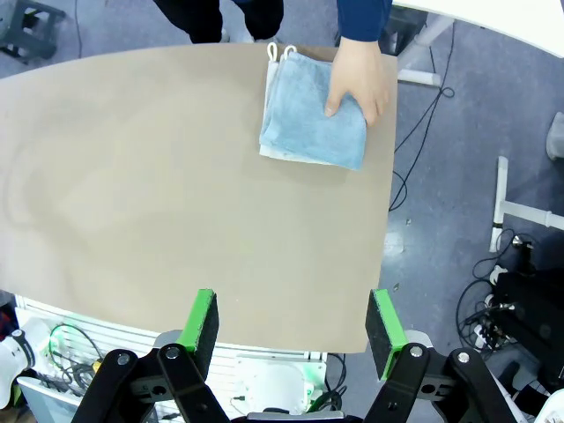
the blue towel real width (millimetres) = 165
